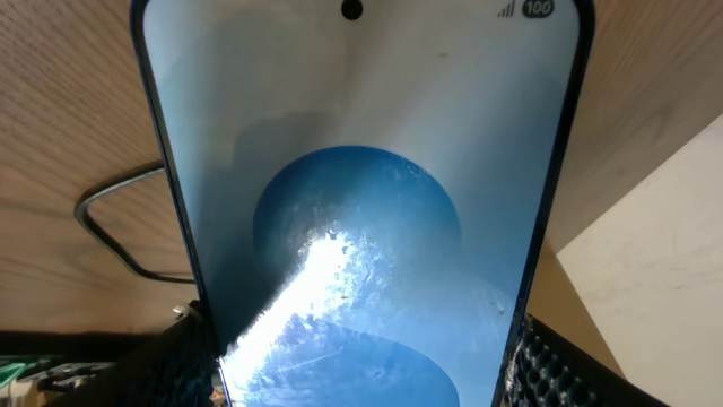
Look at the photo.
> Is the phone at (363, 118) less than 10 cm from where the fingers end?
Yes.
